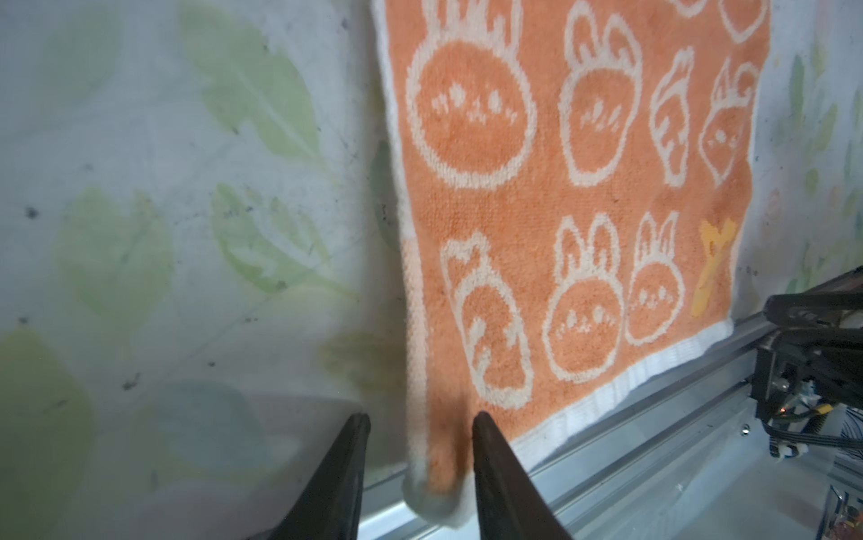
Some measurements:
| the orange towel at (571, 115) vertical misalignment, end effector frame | Up 3.2 inches |
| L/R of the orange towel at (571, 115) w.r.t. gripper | Right |
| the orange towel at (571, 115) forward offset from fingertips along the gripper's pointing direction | 2.6 inches |
